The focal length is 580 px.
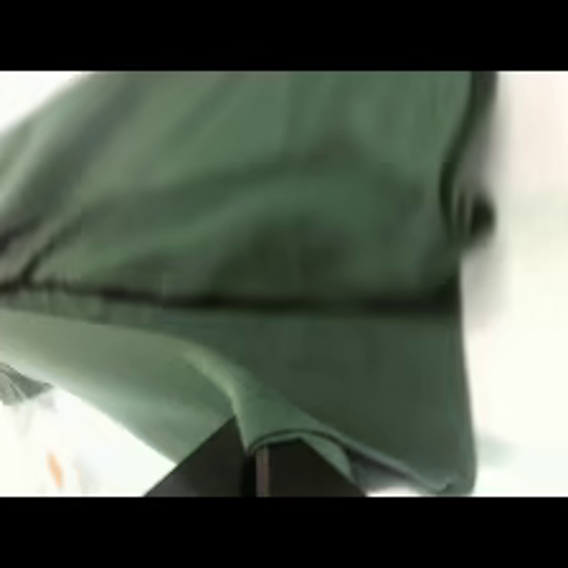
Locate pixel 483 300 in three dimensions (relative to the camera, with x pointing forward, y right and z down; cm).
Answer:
(21.0, 8.6, -0.5)

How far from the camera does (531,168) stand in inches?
7.33

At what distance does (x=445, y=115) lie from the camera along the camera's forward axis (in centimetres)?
20.2

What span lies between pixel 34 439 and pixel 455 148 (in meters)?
0.575

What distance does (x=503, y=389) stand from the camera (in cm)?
21.3

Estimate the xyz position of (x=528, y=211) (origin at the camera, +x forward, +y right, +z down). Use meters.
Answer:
(0.190, 0.092, -0.034)

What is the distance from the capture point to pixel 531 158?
18.5 cm

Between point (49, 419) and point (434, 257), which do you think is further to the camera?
point (49, 419)

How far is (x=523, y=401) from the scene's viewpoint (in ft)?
0.685

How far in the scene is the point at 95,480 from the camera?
0.538 metres

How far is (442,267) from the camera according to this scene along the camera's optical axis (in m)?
0.219

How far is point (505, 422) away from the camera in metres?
0.216

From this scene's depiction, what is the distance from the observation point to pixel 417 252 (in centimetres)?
22.5

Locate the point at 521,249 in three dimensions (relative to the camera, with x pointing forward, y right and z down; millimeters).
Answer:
(195, 92, -22)

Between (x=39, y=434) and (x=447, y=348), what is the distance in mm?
514

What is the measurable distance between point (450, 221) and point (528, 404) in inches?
2.79

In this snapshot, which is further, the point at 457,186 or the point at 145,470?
the point at 145,470

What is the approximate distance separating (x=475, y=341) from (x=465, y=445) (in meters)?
0.045

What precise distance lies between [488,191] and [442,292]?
4.2 cm
